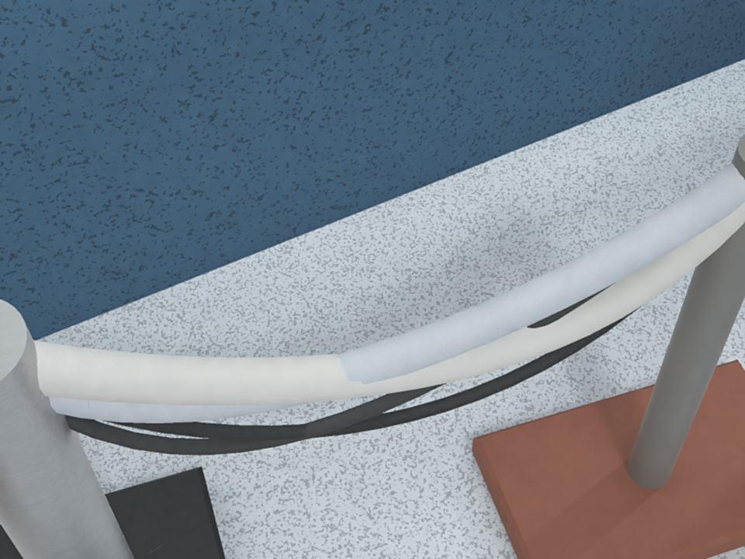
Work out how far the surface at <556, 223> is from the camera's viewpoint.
About 54.4cm
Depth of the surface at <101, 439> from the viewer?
About 30.0cm
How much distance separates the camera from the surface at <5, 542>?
About 42.9cm
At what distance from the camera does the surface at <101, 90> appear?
About 62.8cm
